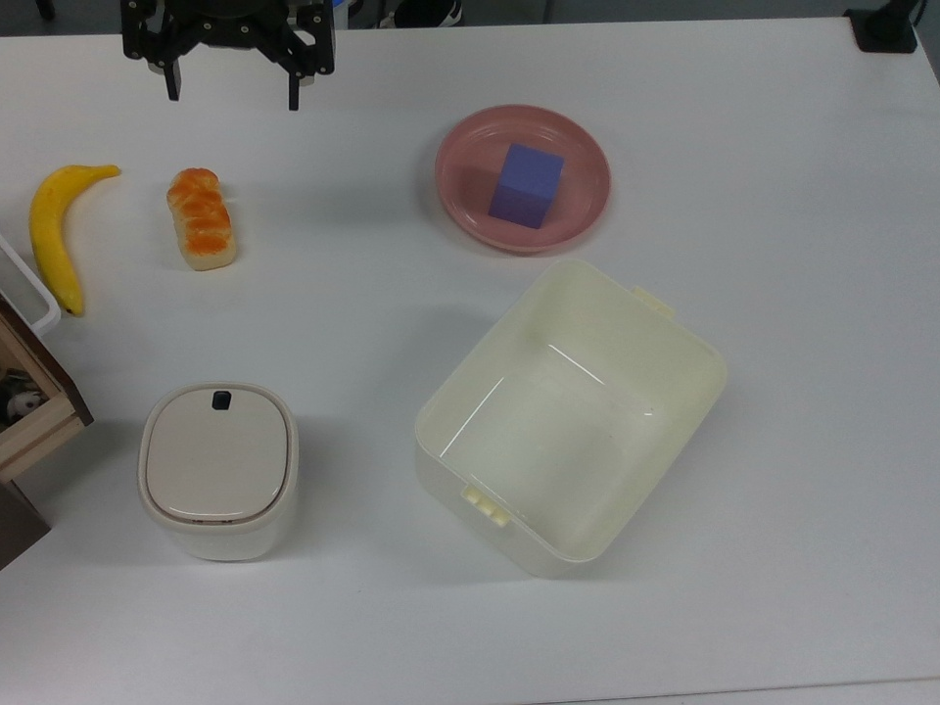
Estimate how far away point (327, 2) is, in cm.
59.7
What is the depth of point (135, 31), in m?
0.61
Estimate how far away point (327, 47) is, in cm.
61.4
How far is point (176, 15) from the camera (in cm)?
59.4
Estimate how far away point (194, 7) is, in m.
0.56
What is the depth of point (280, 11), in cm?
58.7
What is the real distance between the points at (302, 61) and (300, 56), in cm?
0.5
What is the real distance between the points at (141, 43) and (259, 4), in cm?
10.7
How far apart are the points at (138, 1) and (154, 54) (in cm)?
5.5
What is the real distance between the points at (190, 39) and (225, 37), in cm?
2.4
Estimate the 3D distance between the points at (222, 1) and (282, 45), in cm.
7.9
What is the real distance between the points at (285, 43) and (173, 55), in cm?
8.1
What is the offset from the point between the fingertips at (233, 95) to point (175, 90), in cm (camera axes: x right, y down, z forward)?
-4.1, 0.1, -1.7
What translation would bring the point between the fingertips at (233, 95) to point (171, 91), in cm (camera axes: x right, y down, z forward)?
-4.5, 0.2, -1.7
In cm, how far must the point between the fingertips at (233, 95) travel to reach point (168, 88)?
5.0
